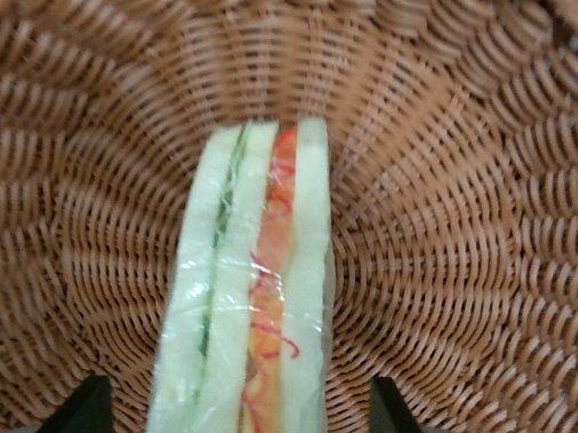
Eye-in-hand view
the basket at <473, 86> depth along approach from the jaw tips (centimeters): 2.6
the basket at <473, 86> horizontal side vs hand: right
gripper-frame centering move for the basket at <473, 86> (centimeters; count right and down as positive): (8.9, -11.0)
